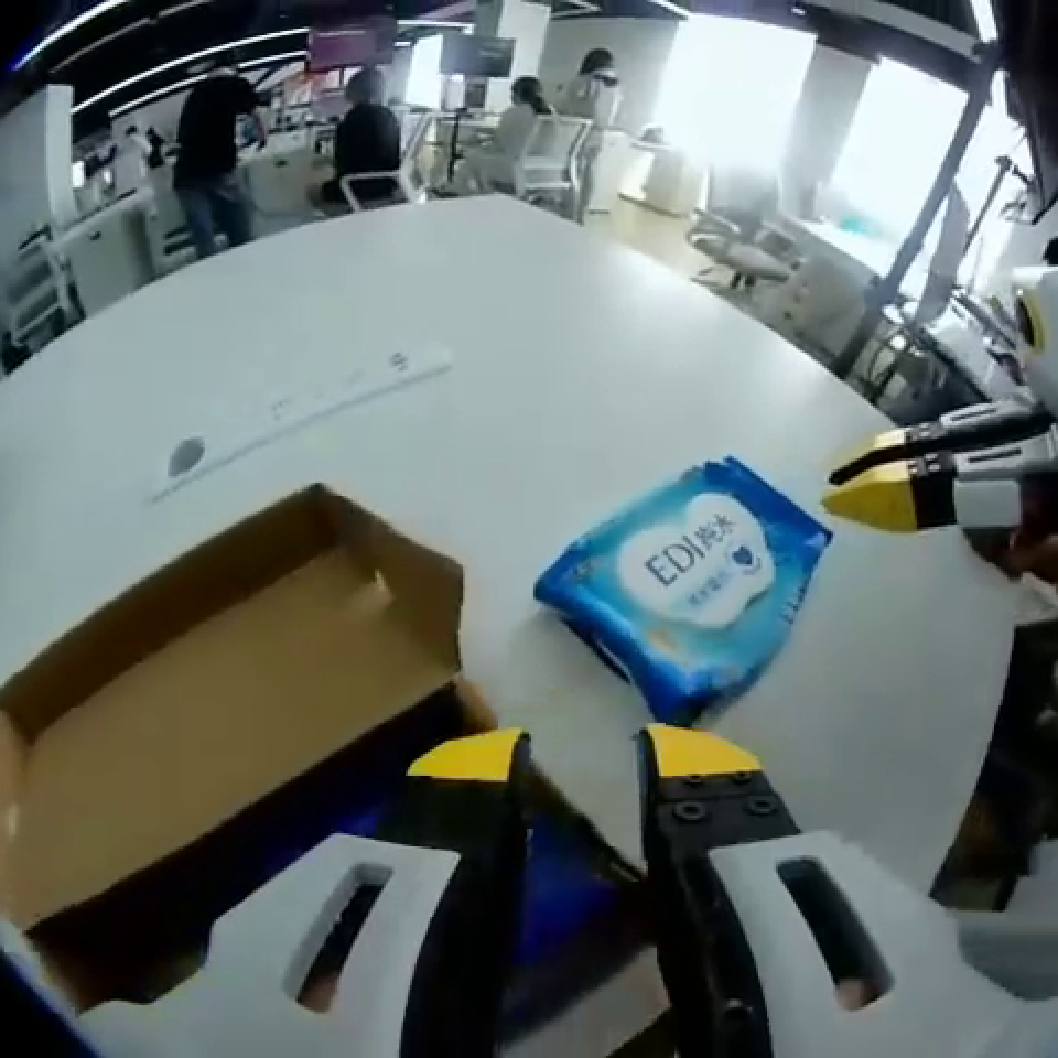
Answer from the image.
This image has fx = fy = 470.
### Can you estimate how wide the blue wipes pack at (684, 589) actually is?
About 11.9cm.

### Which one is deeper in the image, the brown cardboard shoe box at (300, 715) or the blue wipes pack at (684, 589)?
The blue wipes pack.

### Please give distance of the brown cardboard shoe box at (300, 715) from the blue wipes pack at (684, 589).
About 19.4cm.

